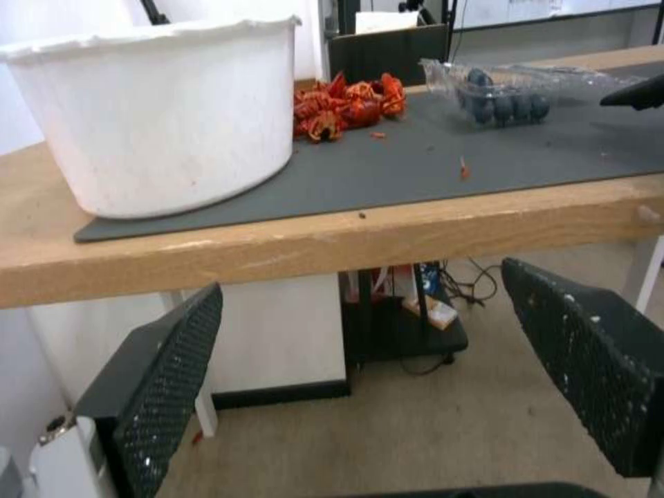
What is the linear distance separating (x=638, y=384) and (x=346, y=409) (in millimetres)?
1119

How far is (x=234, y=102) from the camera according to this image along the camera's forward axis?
229 mm

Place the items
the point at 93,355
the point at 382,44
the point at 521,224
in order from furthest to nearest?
the point at 93,355 > the point at 382,44 > the point at 521,224

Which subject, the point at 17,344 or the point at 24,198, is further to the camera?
the point at 17,344

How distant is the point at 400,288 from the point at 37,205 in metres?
1.137

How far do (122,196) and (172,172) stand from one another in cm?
4.1

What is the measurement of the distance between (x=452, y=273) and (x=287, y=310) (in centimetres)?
93.2

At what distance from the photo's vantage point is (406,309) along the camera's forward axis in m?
1.327

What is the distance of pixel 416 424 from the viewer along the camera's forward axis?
1.049 meters

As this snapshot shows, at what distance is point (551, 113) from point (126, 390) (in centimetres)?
42.0

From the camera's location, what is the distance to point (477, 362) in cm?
120.6

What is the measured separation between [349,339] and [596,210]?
108.6cm

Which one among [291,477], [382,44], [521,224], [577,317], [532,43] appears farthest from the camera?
[532,43]

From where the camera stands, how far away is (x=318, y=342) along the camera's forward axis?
42.77 inches

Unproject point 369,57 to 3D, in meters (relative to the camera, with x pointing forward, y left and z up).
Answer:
(0.630, -0.073, 0.274)

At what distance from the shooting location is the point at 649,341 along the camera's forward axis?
0.072 m

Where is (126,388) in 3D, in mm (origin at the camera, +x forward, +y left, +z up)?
(76, 46, -23)

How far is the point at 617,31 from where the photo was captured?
267.0 cm

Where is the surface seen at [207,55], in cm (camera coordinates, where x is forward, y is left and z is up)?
(20.6, 7.6, 9.0)

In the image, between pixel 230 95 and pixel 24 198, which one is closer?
pixel 230 95

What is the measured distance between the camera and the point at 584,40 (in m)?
2.696

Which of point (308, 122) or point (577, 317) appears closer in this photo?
point (577, 317)

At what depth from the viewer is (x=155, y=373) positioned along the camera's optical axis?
8.2cm
